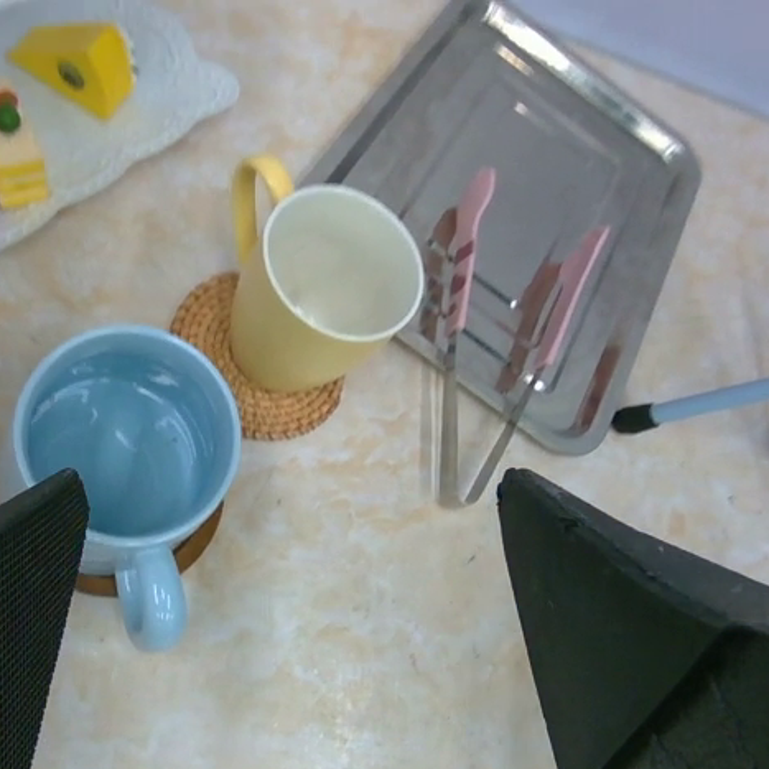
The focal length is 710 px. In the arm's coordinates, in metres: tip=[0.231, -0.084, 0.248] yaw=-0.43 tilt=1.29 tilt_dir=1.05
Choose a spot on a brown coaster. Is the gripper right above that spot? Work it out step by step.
Brown coaster: pixel (284, 415)
Spot straight below the gripper: (169, 588)
Gap right in the image ≈ 0.070 m
Gap up in the image ≈ 0.111 m
Image right, in the arm's axes = (cos(yaw), sin(yaw)) = (cos(-0.43), sin(-0.43)) = (0.909, -0.417)
Image up, in the arm's axes = (-sin(yaw), cos(yaw)) = (0.417, 0.909)
Move = gap right × image right + gap up × image up = 0.070 × (0.909, -0.417) + 0.111 × (0.417, 0.909) = (0.110, 0.072) m
New position = tip + move = (0.231, -0.084) + (0.110, 0.072) = (0.341, -0.012) m
Length of the move = √(0.110² + 0.072²) = 0.131 m
Lined up (within 0.02 m)? 0.131 ≥ 0.02, so no
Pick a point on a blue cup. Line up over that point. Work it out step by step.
Blue cup: pixel (124, 407)
Spot straight below the gripper: (169, 588)
Gap right in the image ≈ -0.021 m
Gap up in the image ≈ 0.092 m
Image right, in the arm's axes = (cos(yaw), sin(yaw)) = (cos(-0.43), sin(-0.43)) = (0.909, -0.417)
Image up, in the arm's axes = (-sin(yaw), cos(yaw)) = (0.417, 0.909)
Move = gap right × image right + gap up × image up = -0.021 × (0.909, -0.417) + 0.092 × (0.417, 0.909) = (0.019, 0.092) m
New position = tip + move = (0.231, -0.084) + (0.019, 0.092) = (0.250, 0.008) m
Length of the move = √(0.019² + 0.092²) = 0.094 m
Already lined up (within 0.02 m)? 0.094 ≥ 0.02, so no
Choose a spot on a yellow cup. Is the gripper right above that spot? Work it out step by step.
Yellow cup: pixel (326, 300)
Spot straight below the gripper: (169, 588)
Gap right in the image ≈ 0.086 m
Gap up in the image ≈ 0.174 m
Image right, in the arm's axes = (cos(yaw), sin(yaw)) = (cos(-0.43), sin(-0.43)) = (0.909, -0.417)
Image up, in the arm's axes = (-sin(yaw), cos(yaw)) = (0.417, 0.909)
Move = gap right × image right + gap up × image up = 0.086 × (0.909, -0.417) + 0.174 × (0.417, 0.909) = (0.151, 0.122) m
New position = tip + move = (0.231, -0.084) + (0.151, 0.122) = (0.382, 0.038) m
Length of the move = √(0.151² + 0.122²) = 0.194 m
Lined up (within 0.02 m)? 0.194 ≥ 0.02, so no
